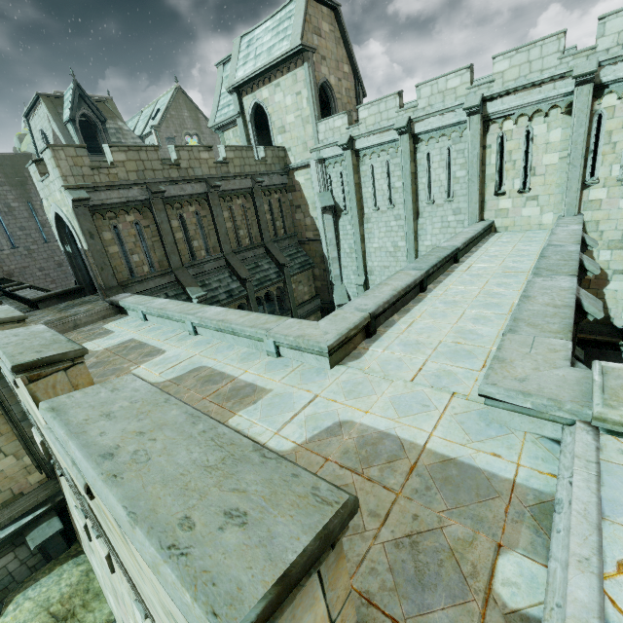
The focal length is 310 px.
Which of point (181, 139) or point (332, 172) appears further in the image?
point (181, 139)

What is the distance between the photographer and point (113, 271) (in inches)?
541

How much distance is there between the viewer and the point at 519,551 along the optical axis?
2.62m

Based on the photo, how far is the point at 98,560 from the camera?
943 centimetres

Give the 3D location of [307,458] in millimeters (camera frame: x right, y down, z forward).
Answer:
(-55, 1848, 3902)

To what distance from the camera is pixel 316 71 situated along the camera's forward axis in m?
18.7

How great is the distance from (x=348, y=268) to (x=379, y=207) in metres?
4.41

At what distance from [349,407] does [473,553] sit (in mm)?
2301

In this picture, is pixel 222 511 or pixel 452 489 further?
pixel 452 489

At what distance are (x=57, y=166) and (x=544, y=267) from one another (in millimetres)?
16634

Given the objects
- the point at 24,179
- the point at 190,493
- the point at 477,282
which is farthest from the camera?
the point at 24,179

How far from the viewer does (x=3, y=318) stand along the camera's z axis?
5.88 meters

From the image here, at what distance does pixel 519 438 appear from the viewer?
12.1ft

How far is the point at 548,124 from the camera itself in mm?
12664

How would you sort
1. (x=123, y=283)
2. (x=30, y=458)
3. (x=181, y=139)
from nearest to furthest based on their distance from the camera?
(x=30, y=458)
(x=123, y=283)
(x=181, y=139)

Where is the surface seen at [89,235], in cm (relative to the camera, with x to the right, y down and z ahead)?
(-924, -317, 1294)

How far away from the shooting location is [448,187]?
15.8m

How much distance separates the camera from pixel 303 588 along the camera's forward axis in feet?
3.72

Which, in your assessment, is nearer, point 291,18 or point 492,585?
point 492,585

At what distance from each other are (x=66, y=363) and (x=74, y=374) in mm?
171

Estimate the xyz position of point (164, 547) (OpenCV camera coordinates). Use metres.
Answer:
(-0.54, 0.87, 1.15)

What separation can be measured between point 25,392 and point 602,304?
10.3 meters

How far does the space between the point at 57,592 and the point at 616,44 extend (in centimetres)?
2639
